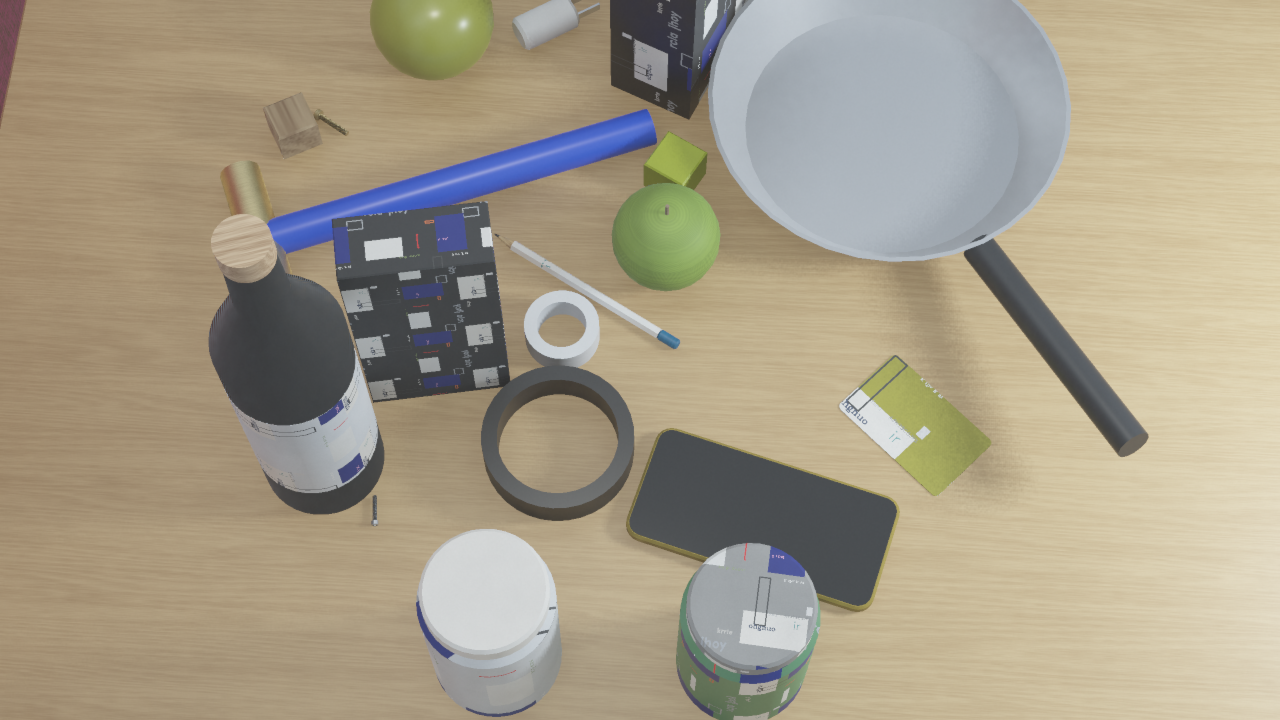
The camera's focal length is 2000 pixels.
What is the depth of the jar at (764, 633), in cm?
111.6
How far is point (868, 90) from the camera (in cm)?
137.2
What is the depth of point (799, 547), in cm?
123.5
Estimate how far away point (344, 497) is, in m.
1.233
